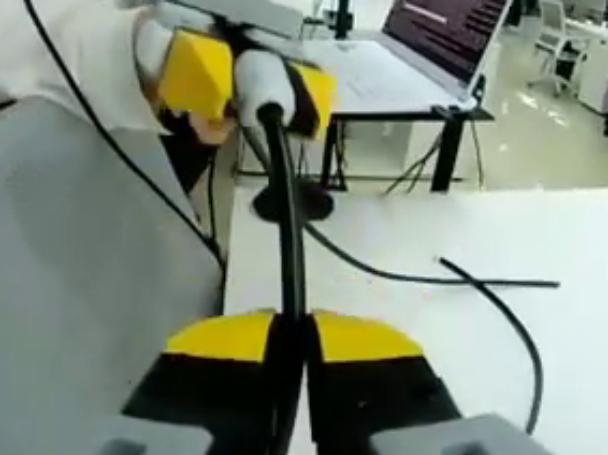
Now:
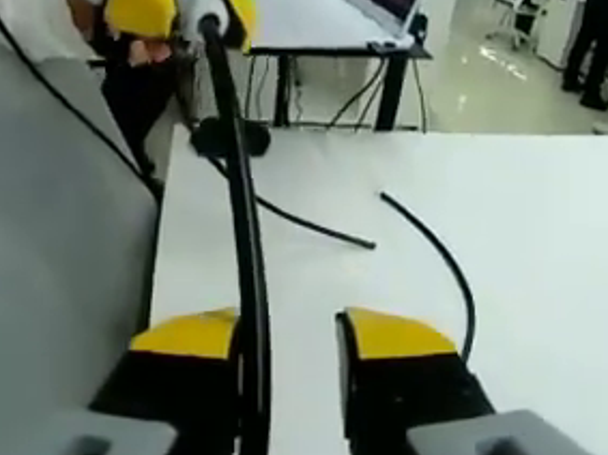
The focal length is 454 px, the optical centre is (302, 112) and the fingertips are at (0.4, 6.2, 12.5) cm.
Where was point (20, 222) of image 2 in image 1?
[93, 294]
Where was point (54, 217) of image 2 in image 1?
[126, 288]
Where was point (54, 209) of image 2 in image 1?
[126, 279]
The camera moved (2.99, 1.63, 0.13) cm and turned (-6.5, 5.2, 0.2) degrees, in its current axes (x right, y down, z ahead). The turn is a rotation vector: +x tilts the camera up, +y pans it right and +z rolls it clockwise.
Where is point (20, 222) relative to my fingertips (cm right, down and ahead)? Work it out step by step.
In image 1: (93, 294)
Lens distortion: too large to triangulate
Estimated depth ≈ 25.2 cm
Right of the camera ≈ -18.6 cm
Down from the camera ≈ 7.2 cm
From the fingertips = (right, down, depth) - fingertips = (-18.6, 7.2, 25.2) - (0.4, 6.2, 12.5) = (-19.0, 1.0, 12.7) cm
If I closed now, would that point be between the fingertips? no
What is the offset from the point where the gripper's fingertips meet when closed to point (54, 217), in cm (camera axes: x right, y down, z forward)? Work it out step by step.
In image 1: (126, 288)
Lens distortion: too large to triangulate
Estimated depth ≈ 29.0 cm
Right of the camera ≈ -18.1 cm
Down from the camera ≈ 7.7 cm
From the fingertips = (right, down, depth) - fingertips = (-18.1, 7.7, 29.0) - (0.4, 6.2, 12.5) = (-18.5, 1.5, 16.5) cm
If I closed now, would that point be between the fingertips? no
